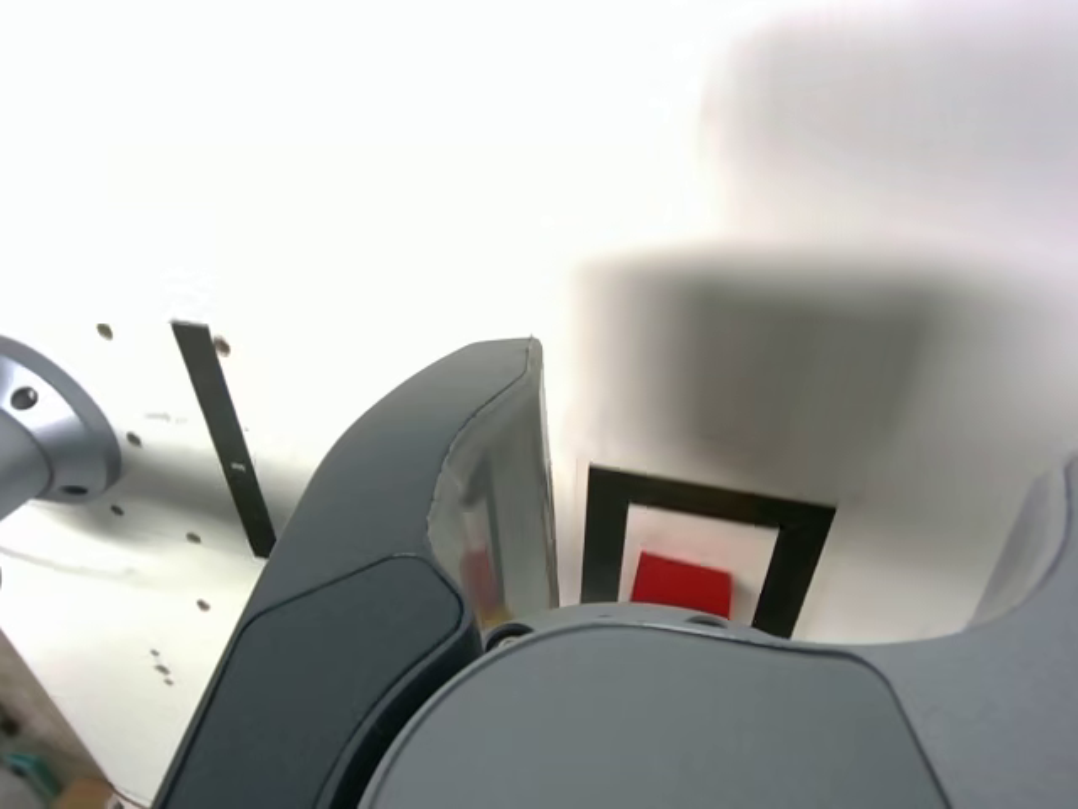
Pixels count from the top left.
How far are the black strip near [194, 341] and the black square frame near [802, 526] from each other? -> Around 10.8 in, point to point.
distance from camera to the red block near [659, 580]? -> Roughly 11.4 in.
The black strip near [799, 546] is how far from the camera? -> I'd estimate 10.5 in.
